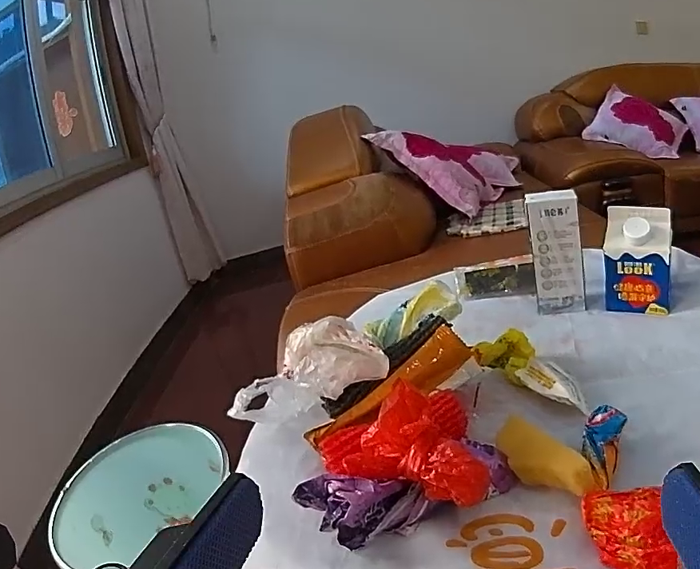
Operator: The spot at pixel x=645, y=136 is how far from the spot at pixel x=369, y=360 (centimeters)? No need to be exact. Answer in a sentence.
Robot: The distance from the spot at pixel x=369, y=360 to the spot at pixel x=645, y=136 is 227cm.
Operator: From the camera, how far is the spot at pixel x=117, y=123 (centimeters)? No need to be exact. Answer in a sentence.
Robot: The spot at pixel x=117, y=123 appears at a camera distance of 231cm.
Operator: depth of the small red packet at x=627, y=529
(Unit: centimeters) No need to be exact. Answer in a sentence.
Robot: From where the picture was taken, the small red packet at x=627, y=529 is about 21cm away.
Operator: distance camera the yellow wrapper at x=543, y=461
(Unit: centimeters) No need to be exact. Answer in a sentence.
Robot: The camera is separated from the yellow wrapper at x=543, y=461 by 28cm.
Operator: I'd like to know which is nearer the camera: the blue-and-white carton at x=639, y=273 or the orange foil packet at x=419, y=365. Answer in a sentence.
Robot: Of the blue-and-white carton at x=639, y=273 and the orange foil packet at x=419, y=365, the shallower in depth is the orange foil packet.
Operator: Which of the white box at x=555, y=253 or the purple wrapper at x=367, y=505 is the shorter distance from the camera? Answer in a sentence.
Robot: The white box at x=555, y=253 and the purple wrapper at x=367, y=505 differ in depth, and the closer of them is the purple wrapper.
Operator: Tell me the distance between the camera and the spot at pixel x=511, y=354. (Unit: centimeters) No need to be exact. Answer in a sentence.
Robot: The spot at pixel x=511, y=354 lies at roughly 42cm from the camera.
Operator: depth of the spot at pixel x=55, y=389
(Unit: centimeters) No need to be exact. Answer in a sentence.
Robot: Seen from the camera, the spot at pixel x=55, y=389 lies at a depth of 146cm.
